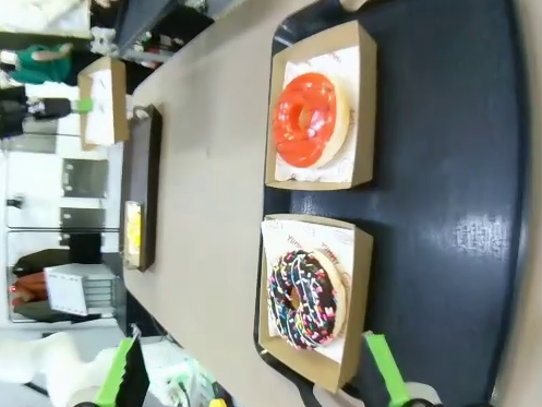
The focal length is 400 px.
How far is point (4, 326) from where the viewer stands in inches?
140.96

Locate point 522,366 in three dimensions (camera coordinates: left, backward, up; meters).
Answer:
(-0.171, -0.210, -0.103)

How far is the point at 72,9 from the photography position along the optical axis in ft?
6.75

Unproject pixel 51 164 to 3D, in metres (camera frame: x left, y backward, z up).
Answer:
(2.494, -4.042, 0.492)

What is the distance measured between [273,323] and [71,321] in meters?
3.83

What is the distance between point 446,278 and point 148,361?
0.92 metres

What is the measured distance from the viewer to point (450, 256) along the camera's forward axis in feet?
0.88

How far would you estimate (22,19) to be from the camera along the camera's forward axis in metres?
1.95

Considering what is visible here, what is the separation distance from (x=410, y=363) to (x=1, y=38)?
5.37 metres

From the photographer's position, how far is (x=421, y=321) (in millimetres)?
283

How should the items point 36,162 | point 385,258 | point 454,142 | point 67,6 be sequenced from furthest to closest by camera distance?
1. point 36,162
2. point 67,6
3. point 385,258
4. point 454,142

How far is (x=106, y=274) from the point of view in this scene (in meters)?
2.01

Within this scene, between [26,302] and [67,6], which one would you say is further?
[26,302]

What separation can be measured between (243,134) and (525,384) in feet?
1.47

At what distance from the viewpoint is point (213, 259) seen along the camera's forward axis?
0.60 m

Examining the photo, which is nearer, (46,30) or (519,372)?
(519,372)

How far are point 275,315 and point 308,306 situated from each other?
52mm

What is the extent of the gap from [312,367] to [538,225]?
0.770 feet

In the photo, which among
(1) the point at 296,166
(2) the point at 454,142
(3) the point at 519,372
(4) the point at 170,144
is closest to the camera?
(3) the point at 519,372

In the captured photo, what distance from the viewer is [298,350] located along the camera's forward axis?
37.4cm

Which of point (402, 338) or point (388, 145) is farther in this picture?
point (388, 145)

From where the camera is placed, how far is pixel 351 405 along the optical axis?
0.33 m

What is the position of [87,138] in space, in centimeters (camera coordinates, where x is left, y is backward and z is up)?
(31.8, -63.7, 12.0)
